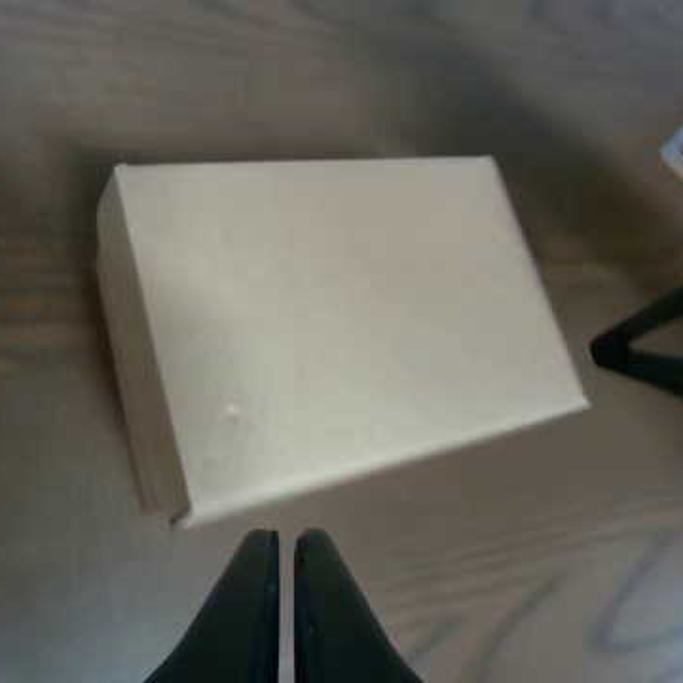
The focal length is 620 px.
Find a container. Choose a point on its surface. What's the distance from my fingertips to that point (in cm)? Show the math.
Where the fingertips would meet: at (278, 560), depth ≈ 9.5 cm
Container: at (334, 325), depth ≈ 24.9 cm
Forward = object depth - fingertip depth = 24.9 - 9.5 = 15.4 cm
Right of the fingertips ≈ 2.1 cm
Down from the fingertips ≈ -4.1 cm
Total distance = √(forward² + right² + down²) = √(15.4² + 2.1² + (-4.1)²) = 16.1 cm
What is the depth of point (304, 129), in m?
0.41
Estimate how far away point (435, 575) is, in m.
0.35
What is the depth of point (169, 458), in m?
0.22
